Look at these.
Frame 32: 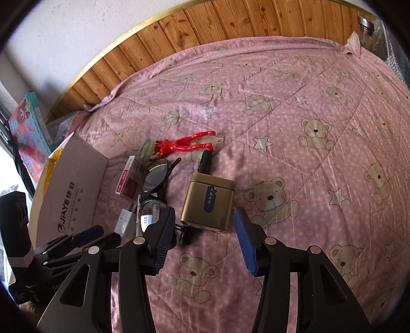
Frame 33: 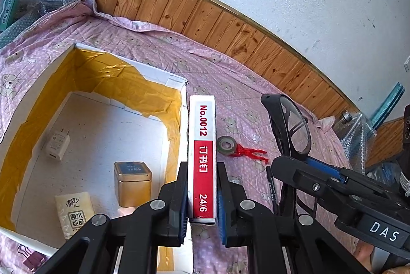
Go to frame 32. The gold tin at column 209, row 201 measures 46 mm across.
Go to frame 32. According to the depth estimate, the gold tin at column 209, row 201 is 150 mm from the camera.
